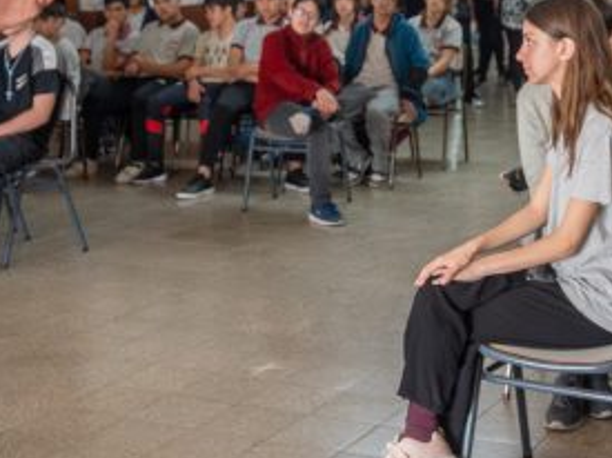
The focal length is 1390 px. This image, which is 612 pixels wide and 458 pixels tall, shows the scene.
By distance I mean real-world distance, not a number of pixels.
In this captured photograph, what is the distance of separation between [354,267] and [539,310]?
278 cm

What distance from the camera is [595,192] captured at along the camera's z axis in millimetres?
3087

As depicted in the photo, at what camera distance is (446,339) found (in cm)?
323

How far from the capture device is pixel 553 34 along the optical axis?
3213 millimetres

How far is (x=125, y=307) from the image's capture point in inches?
211

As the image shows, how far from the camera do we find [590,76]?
3.19 meters

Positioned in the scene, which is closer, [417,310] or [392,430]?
[417,310]

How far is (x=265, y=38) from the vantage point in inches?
284

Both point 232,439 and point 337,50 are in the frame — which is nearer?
point 232,439

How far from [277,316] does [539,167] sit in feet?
5.06

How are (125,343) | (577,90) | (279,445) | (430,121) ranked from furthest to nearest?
(430,121)
(125,343)
(279,445)
(577,90)

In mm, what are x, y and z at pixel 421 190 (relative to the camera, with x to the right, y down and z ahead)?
(646, -217, 7757)

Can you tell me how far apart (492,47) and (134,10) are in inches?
180

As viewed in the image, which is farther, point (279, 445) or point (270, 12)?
point (270, 12)

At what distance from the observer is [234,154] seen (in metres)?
8.36

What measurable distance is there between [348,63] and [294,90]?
2.90 ft

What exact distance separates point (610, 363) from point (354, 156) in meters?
4.99

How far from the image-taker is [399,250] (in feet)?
20.5

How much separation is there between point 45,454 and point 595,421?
150 centimetres

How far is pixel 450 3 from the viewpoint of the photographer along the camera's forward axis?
9208 mm

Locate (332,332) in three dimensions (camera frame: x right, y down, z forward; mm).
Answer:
(96, 362, 4928)

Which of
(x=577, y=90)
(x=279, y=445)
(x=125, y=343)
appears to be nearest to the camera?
(x=577, y=90)

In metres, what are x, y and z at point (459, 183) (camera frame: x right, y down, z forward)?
(0.88, -0.26, 7.93)
